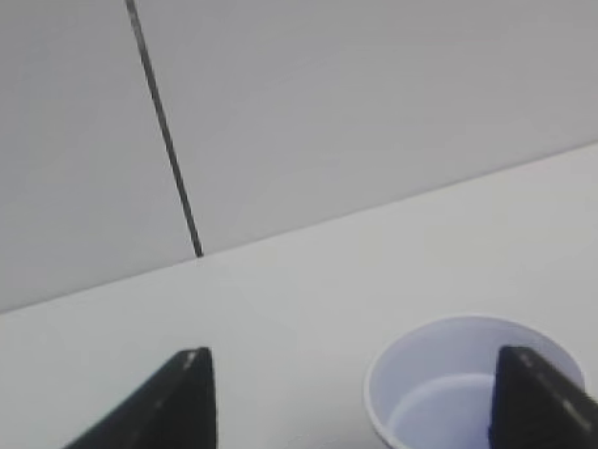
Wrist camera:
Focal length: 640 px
> What depth would a depth sensor at the camera report for the surface at x=504, y=186? Report lengths in millimeters. Leave out the unit.
495
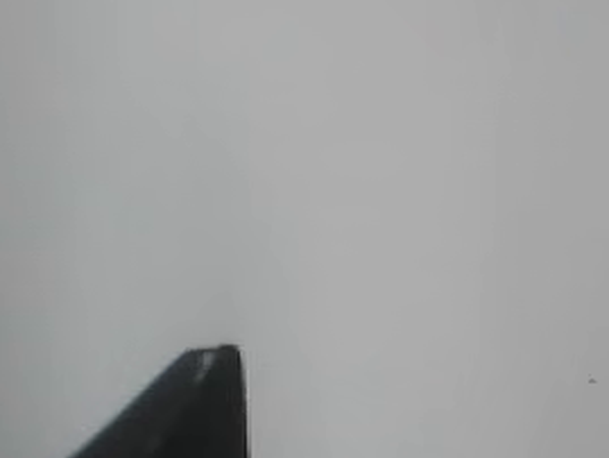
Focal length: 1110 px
> What depth would a depth sensor at the camera report for the surface at x=55, y=454? Report lengths in millimeters. Leave out the unit.
364
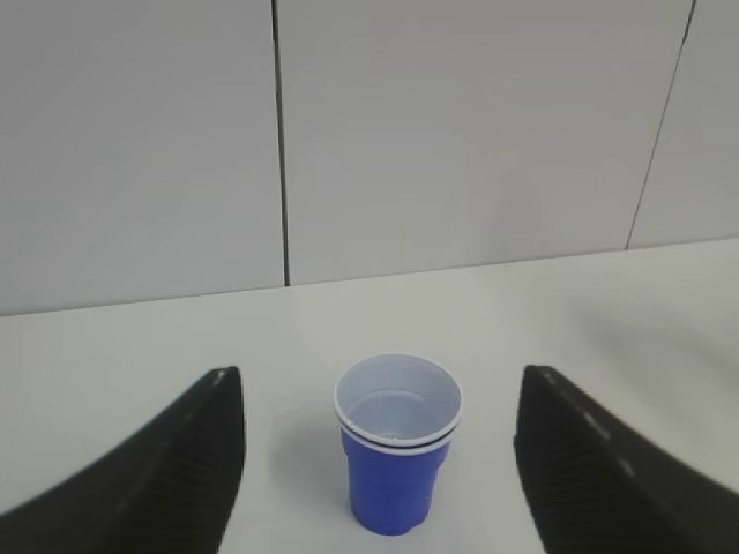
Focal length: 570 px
> What depth would a depth sensor at the camera report for the surface at x=710, y=379? Report lengths in millimeters. Leave out the unit.
476
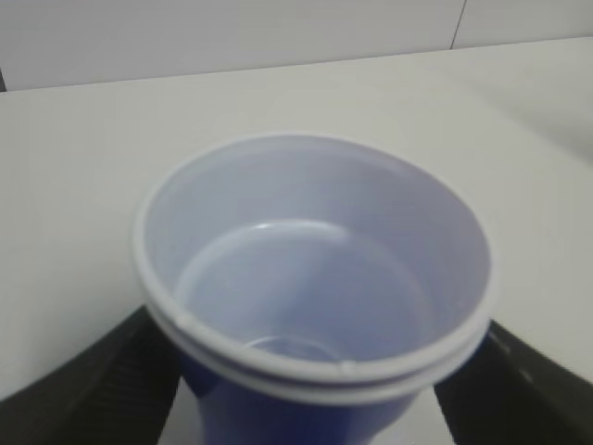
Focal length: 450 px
> What depth would a depth sensor at the camera report for the surface at x=408, y=125? Report lengths in millimeters. Leave out the unit.
324
